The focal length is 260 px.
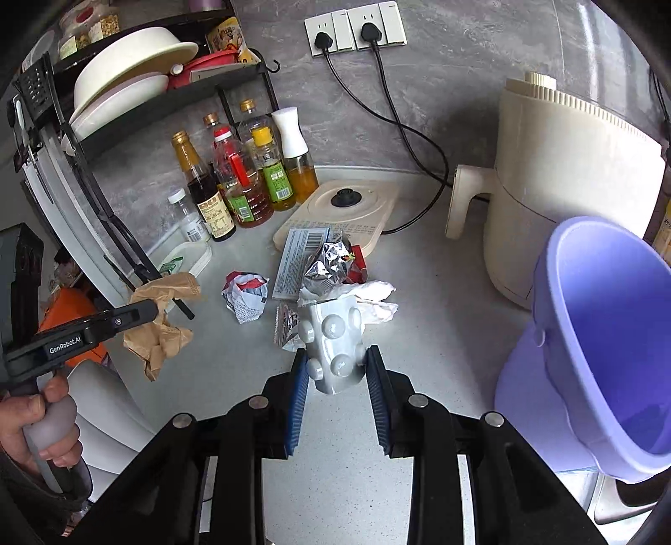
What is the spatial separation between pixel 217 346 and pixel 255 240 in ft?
0.756

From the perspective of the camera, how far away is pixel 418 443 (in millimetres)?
60

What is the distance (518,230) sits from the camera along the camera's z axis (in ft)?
0.693

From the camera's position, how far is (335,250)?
29.5 cm

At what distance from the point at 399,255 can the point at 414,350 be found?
0.511 feet

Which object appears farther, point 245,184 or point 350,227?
point 245,184

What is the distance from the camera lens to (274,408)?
74 mm

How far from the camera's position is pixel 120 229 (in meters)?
0.240

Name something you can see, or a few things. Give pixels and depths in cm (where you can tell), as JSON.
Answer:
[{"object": "red-and-white crumpled wrapper", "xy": [245, 293], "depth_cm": 31.1}, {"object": "silver foil wrapper", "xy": [328, 263], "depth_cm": 29.0}, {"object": "purple bucket", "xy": [599, 336]}, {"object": "cream air fryer", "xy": [557, 188]}, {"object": "grey countertop", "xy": [440, 336], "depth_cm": 27.3}, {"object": "barcode", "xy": [314, 241]}]

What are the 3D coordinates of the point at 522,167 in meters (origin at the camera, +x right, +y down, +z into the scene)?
(0.174, -0.111, 0.173)

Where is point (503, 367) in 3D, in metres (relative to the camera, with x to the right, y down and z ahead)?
(0.182, 0.086, 0.228)

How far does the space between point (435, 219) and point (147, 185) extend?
0.579 metres

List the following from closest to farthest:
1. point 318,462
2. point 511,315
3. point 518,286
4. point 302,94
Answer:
point 318,462
point 518,286
point 511,315
point 302,94

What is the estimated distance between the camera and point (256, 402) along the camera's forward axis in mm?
74

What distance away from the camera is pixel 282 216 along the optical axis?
520 mm

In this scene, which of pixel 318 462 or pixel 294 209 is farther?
pixel 294 209

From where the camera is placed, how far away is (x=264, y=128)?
0.411m

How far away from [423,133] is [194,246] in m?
0.505
